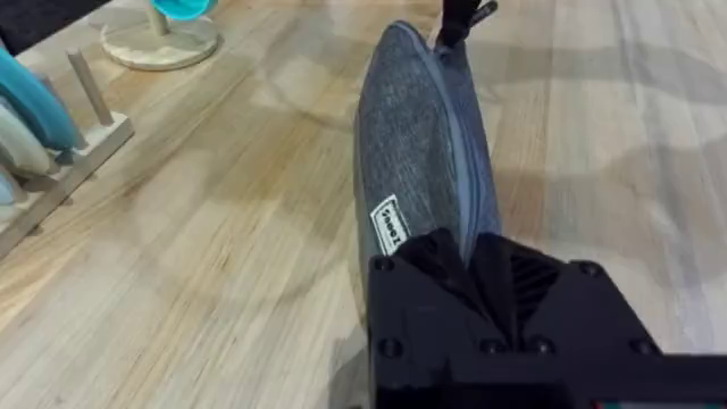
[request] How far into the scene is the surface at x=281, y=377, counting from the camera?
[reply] about 21.7 cm
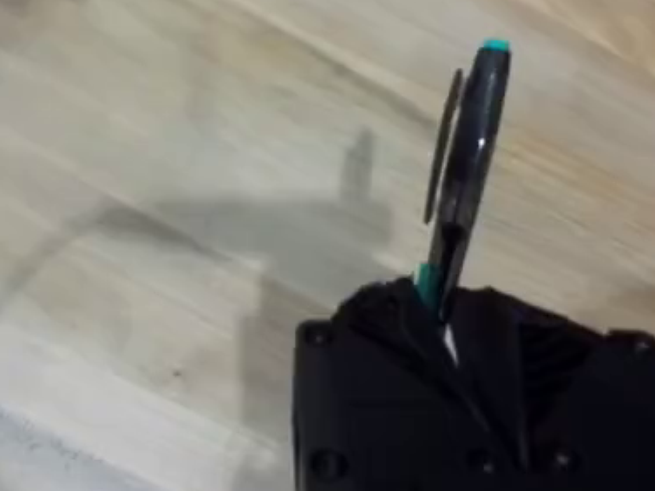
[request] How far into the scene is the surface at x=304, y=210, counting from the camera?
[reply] about 39.0 cm
